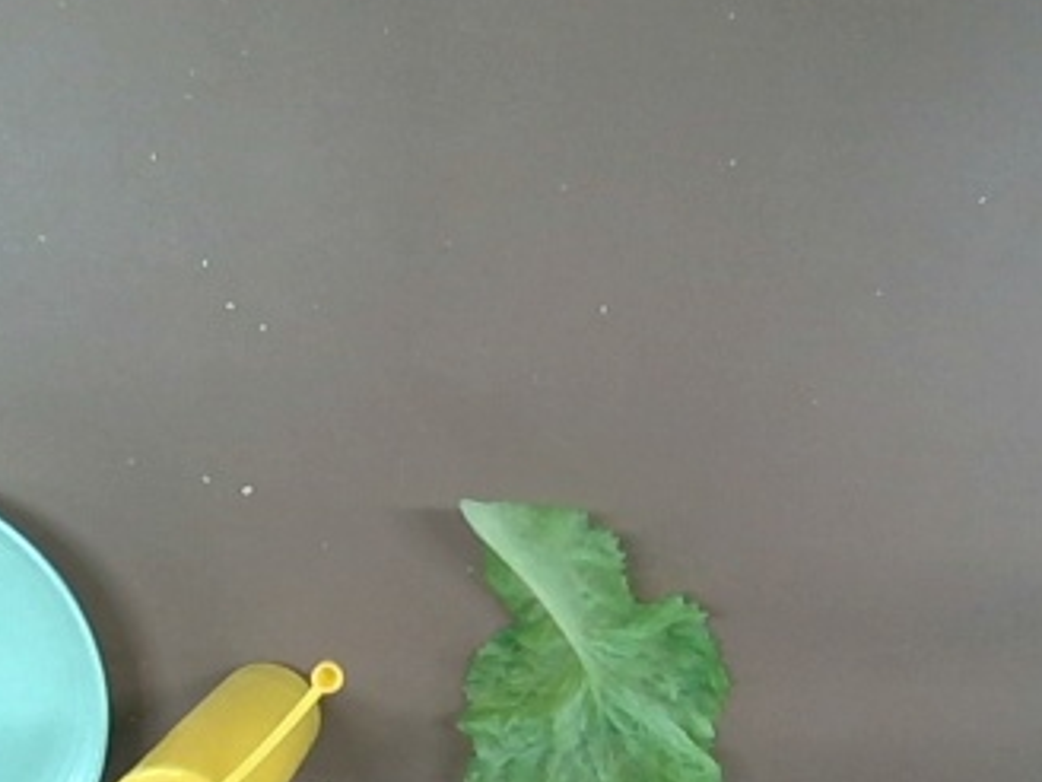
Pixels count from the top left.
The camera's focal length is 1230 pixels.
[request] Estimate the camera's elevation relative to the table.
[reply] ~52 cm
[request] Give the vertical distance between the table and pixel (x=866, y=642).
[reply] ~0 cm
